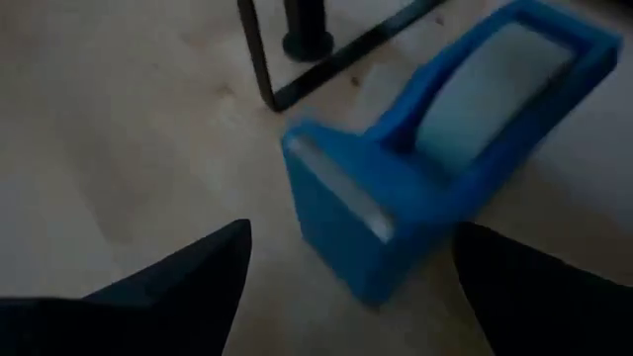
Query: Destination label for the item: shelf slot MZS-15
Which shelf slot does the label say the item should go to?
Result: Slot MZS-15
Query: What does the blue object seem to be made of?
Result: It seems to be made of plastic.
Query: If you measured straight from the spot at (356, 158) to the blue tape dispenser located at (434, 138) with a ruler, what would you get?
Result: 3.1 centimeters.
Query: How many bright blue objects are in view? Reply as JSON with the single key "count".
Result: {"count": 1}
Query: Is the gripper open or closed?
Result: The gripper is open.
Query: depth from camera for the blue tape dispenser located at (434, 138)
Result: 9.6 centimeters.
